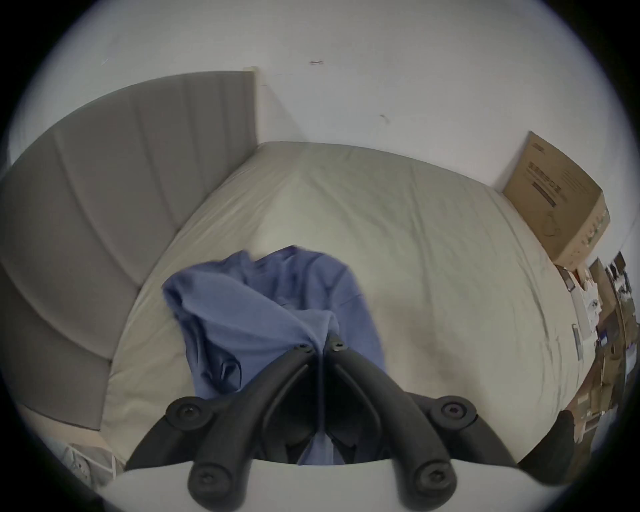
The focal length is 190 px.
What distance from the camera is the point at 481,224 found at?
0.478m

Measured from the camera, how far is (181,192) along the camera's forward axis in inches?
13.53

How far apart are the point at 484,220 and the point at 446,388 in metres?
0.600

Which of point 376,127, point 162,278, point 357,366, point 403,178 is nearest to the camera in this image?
point 357,366

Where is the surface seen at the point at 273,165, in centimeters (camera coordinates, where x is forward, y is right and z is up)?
(59.0, -16.1, 31.5)

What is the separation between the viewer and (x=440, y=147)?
72.2 centimetres

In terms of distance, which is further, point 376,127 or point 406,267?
point 376,127

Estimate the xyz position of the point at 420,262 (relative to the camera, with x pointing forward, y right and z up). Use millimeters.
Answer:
(347, 202, -11)

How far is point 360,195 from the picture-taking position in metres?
0.484

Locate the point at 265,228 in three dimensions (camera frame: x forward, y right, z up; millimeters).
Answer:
(378, -112, 59)

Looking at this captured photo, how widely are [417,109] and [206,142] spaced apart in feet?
2.793

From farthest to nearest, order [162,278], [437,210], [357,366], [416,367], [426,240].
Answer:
[437,210]
[426,240]
[162,278]
[416,367]
[357,366]

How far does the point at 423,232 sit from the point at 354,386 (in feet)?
1.417

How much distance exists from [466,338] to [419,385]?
0.425 ft

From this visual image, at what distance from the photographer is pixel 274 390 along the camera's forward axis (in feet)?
0.188

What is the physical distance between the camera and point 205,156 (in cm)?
39.8

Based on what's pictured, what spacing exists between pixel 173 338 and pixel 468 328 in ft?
1.602

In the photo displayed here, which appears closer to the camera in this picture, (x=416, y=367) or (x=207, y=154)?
(x=416, y=367)

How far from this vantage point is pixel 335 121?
71.3 centimetres

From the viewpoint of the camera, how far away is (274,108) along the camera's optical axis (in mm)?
671

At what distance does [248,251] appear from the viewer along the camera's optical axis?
0.335 metres

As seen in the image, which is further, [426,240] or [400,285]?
[426,240]

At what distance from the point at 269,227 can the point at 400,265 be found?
0.889 feet
